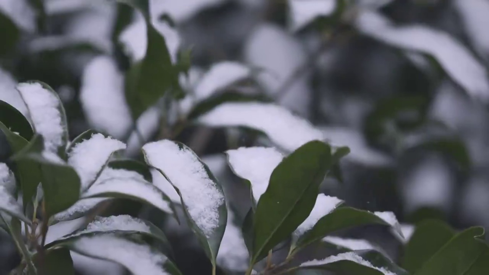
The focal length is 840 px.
The green leaf seen at 119,231 and the narrow pointed leaf seen at 192,191 are 4.6 cm apart.
By my estimate, the surface at 271,212 is 42.9 cm from the camera.
The distance from the camera to the green leaf seen at 119,231 is 44.2 cm.
The real-world distance between the surface at 155,153 and the surface at 240,155 is approximately 4.7 cm.
The surface at 42,121 lies at a distance from the surface at 271,212 of about 12.3 cm.
Relative to the camera, the narrow pointed leaf seen at 192,191 sits at a depth of 43.4 cm.
